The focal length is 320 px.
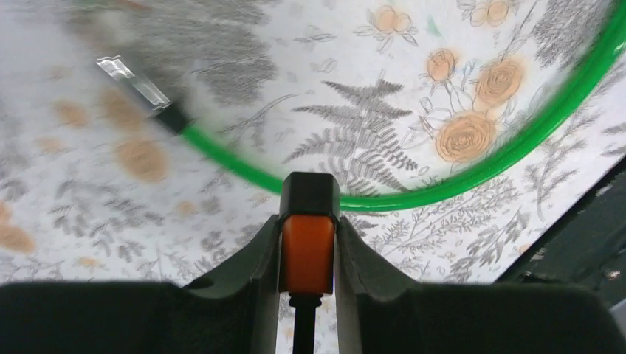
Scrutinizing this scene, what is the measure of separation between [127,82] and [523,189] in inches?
11.42

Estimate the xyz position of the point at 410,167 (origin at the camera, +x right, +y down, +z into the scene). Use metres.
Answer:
(0.071, -0.010, 0.236)

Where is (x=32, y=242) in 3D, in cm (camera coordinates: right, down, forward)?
(-27.1, 6.0, 30.2)

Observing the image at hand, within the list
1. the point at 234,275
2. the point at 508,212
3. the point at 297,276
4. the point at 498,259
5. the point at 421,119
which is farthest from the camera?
the point at 498,259

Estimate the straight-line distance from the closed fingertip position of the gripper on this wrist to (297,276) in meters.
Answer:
0.05

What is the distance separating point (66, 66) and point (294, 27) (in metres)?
0.15

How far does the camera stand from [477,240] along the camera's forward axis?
27.9 cm

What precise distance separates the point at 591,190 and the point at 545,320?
0.29m

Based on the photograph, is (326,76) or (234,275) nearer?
(234,275)

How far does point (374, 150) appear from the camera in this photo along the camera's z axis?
229 mm

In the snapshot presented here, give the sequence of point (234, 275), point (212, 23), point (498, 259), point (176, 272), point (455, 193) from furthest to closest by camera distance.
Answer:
point (176, 272) → point (498, 259) → point (455, 193) → point (212, 23) → point (234, 275)

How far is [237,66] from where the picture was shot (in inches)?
7.76

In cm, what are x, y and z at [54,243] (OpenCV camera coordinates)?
(-24.9, 6.0, 30.1)

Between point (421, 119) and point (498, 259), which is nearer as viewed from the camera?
point (421, 119)

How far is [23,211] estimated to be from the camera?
0.910ft

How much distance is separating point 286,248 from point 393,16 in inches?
5.70

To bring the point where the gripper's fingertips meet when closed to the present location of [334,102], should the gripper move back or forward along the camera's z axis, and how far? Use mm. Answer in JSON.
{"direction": "forward", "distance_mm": 60}

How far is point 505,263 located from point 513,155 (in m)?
0.13

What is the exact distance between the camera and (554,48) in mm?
184

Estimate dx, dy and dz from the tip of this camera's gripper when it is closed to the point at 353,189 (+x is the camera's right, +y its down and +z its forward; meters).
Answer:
(0.033, -0.011, 0.102)

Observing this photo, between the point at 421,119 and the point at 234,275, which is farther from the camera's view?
the point at 421,119

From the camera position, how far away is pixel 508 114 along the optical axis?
0.687 feet

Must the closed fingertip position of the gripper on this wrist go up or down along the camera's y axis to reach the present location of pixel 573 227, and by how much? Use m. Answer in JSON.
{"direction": "down", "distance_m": 0.021}

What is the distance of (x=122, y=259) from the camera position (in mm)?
312

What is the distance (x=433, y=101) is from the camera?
20.6 cm

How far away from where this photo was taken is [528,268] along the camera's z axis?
29.8 cm

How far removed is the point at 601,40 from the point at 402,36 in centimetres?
11.1
